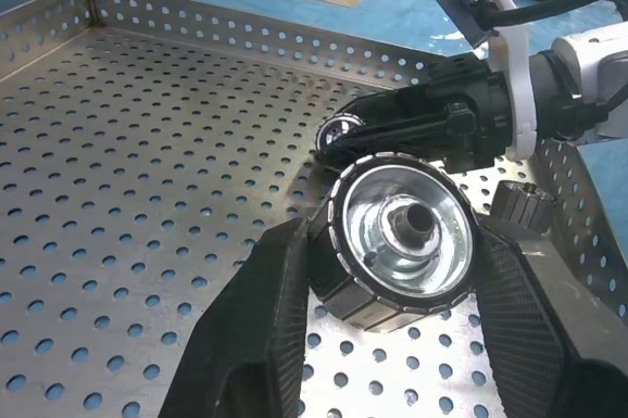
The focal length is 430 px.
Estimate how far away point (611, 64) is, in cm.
20.8
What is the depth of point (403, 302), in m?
0.089
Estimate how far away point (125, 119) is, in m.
0.297
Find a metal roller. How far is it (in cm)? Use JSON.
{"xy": [391, 250], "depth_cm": 9.2}
